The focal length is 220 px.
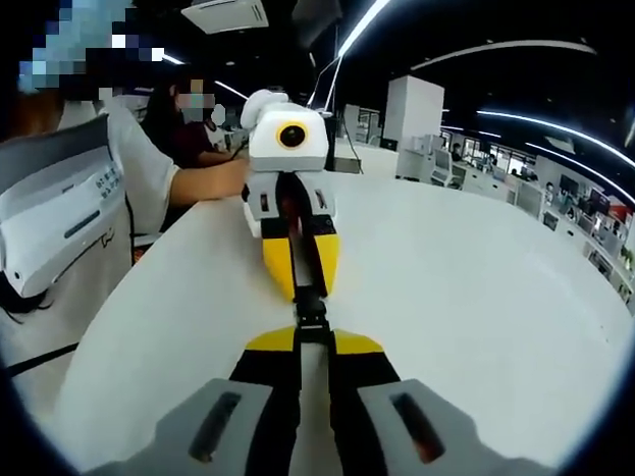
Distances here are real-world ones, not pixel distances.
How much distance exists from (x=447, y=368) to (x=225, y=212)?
32.2cm

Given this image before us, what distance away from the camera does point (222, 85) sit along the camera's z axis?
405.3cm

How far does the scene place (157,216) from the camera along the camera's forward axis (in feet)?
0.995

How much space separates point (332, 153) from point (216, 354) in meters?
0.955

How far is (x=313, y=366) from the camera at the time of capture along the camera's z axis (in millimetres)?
111

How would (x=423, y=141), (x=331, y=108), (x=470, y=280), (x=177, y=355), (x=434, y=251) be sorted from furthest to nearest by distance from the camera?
(x=423, y=141) → (x=331, y=108) → (x=434, y=251) → (x=470, y=280) → (x=177, y=355)

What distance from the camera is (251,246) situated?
22.3 cm

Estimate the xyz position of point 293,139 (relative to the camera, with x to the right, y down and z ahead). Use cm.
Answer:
(-2.3, -9.4, 18.8)

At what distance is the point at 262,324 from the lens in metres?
0.135

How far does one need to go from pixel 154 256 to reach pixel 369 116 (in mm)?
5862

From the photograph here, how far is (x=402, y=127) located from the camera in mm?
3986

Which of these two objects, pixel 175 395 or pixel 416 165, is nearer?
pixel 175 395

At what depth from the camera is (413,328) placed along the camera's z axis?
0.452 ft

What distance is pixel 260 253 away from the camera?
0.213 m

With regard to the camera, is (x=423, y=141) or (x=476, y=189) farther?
(x=423, y=141)

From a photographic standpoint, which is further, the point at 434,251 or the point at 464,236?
the point at 464,236

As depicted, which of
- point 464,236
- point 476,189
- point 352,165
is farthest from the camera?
point 476,189

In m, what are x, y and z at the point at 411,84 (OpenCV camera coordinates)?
(2.071, -3.394, 3.509)

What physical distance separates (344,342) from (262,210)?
0.436 feet

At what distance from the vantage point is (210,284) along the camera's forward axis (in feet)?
0.534

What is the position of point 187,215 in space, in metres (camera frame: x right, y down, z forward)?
(-0.197, -0.034, 0.281)

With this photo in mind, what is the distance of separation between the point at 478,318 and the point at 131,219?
47.7 centimetres

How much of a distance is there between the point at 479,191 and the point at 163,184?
3013 millimetres
